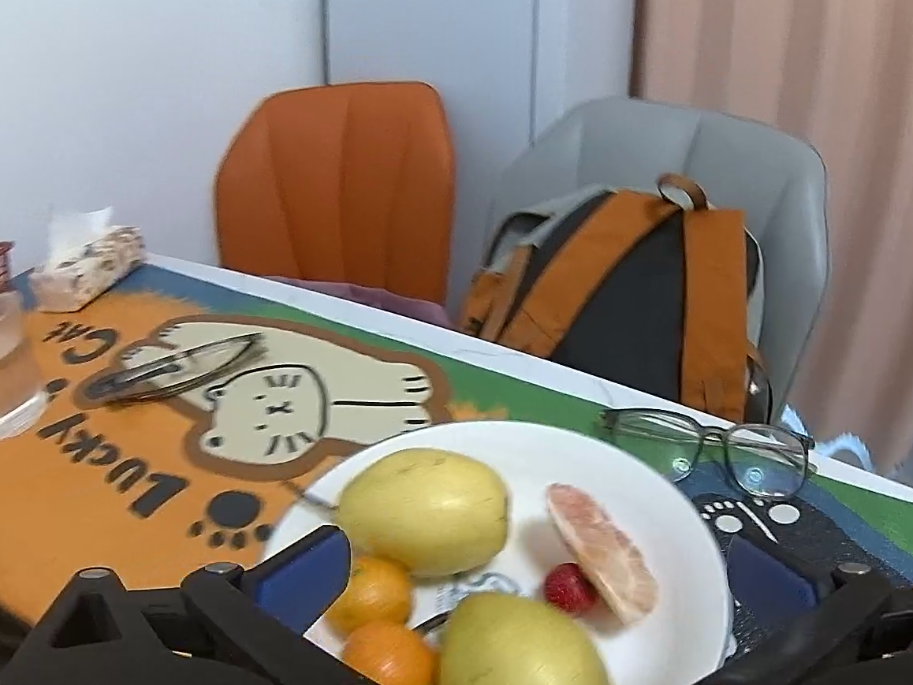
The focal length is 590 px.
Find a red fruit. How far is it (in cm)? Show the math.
Pixel: (565, 586)
Endpoints: (552, 569), (584, 612)
Apparent size = √((584 − 552)² + (612 − 569)²) = 54 px
True size ≈ 2.4 cm
Distance from the camera = focal length × true size / apparent size = 590 × 2.4 / 54 = 26.2 cm
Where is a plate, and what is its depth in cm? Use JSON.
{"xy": [675, 643], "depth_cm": 22.6}
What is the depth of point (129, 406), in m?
0.38
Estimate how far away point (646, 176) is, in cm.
75.1
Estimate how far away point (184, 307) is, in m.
0.52
